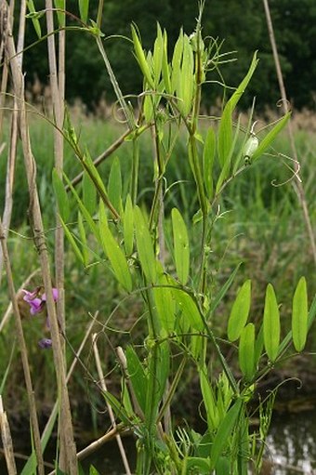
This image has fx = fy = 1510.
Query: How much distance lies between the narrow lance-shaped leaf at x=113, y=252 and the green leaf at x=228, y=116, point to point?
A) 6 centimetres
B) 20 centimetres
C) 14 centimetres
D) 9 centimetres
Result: D)
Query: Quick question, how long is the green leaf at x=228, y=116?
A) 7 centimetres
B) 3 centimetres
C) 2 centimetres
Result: A)
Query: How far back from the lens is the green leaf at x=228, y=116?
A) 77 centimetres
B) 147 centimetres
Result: A)
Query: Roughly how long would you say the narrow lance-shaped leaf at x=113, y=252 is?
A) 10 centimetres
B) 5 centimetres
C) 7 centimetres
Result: B)
